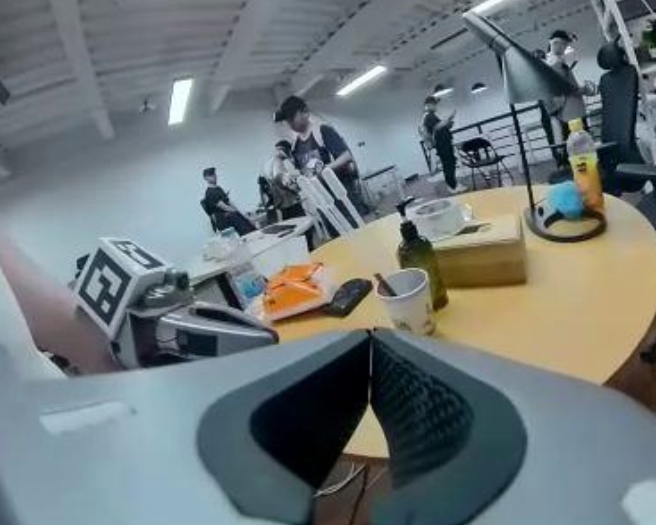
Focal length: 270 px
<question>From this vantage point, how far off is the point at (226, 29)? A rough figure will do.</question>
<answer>2.4 meters</answer>
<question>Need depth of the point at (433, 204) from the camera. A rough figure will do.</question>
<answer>0.5 meters</answer>
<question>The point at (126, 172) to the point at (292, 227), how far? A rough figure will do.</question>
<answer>3.7 meters</answer>
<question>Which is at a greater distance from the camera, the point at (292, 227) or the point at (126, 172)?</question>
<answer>The point at (126, 172)</answer>
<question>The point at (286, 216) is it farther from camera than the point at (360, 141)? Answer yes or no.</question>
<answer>No</answer>
